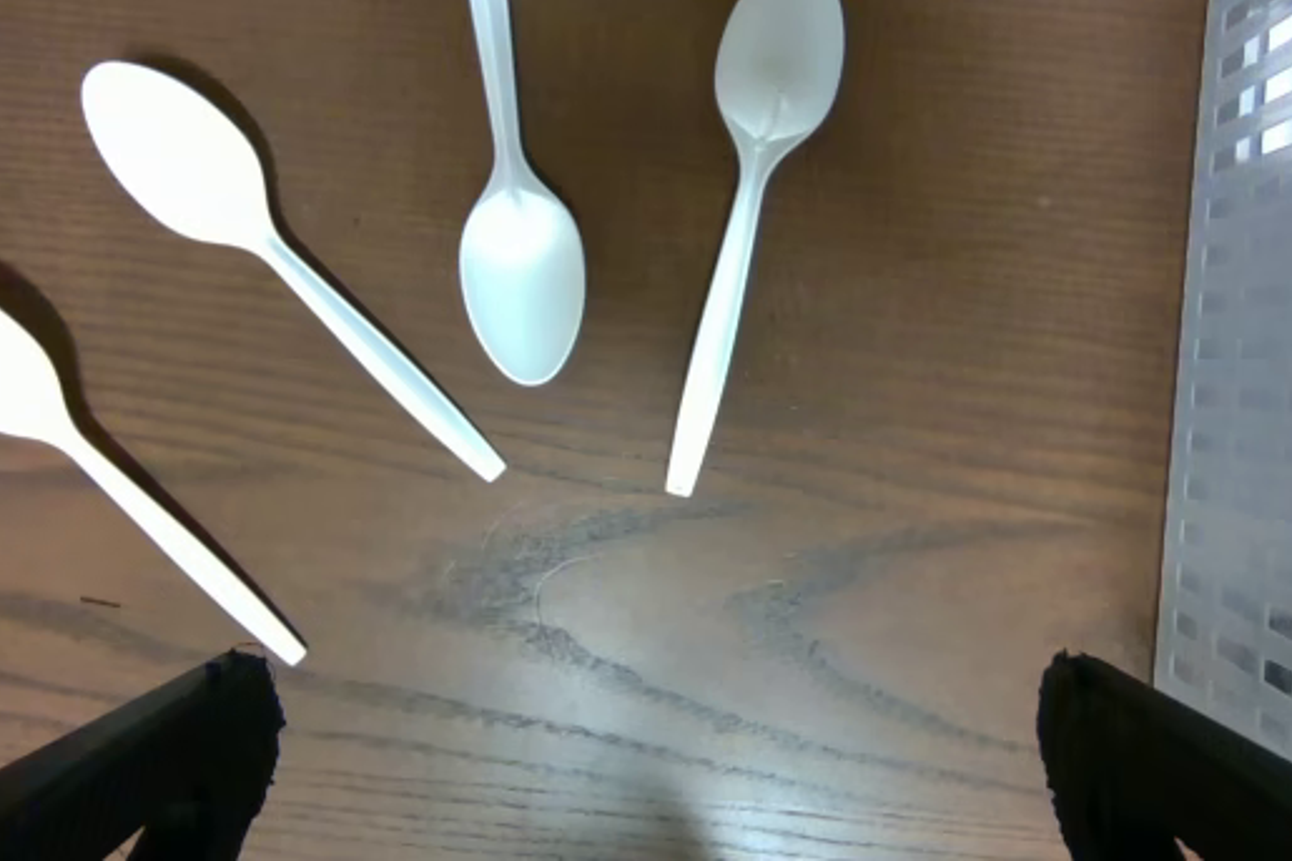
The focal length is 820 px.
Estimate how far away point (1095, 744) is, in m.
0.084
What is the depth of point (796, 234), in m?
0.250
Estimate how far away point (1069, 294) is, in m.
0.249
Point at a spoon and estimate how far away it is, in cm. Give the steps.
Pixel: (176, 154)
Edge pixels: (88, 76), (461, 411)
Size in the image = √((461 − 88)² + (411 − 76)²) = 501 px
True size ≈ 14.9 cm
Distance from the camera = focal length × true size ÷ size in the image = 820 × 14.9 ÷ 501 = 24.4 cm
